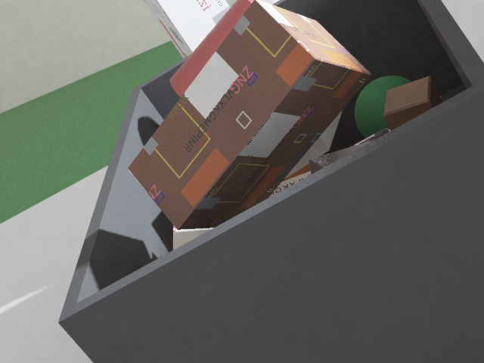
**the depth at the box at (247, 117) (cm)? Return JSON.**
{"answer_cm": 57.4}

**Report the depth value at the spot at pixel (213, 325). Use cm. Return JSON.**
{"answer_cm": 56.5}

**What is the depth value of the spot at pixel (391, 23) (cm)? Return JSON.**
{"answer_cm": 87.5}

